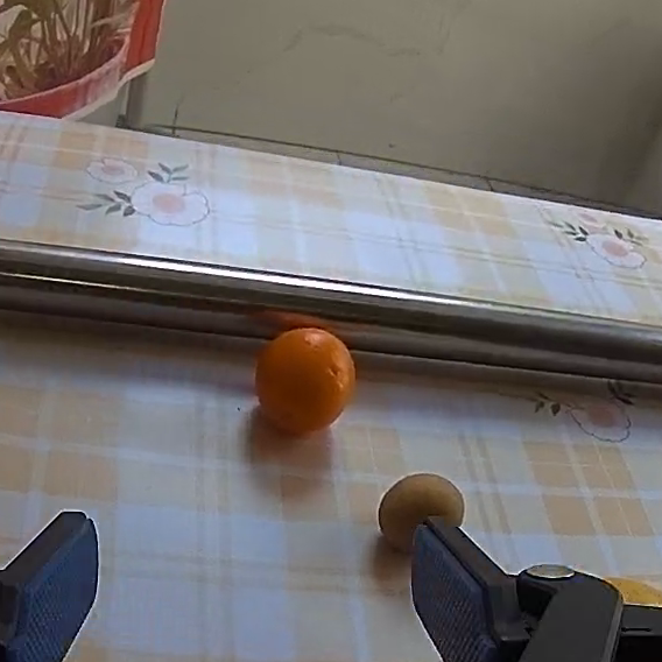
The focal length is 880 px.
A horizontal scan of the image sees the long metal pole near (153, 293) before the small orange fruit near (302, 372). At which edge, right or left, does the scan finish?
Right
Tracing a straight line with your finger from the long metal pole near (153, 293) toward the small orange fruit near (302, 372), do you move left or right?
Right
